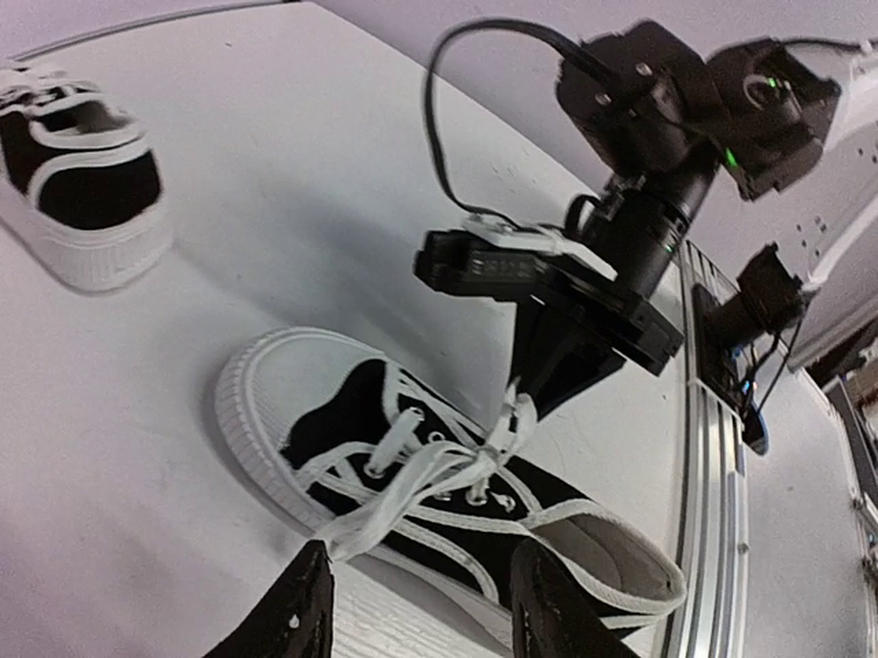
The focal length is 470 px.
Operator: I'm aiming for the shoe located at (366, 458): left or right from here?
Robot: left
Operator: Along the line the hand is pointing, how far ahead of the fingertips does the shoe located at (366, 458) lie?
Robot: 8.3 cm
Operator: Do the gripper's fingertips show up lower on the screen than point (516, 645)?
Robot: no
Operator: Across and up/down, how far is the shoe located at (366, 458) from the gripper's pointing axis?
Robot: 2.6 cm to the left, 4.6 cm down
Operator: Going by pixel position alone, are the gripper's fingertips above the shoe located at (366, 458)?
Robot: no
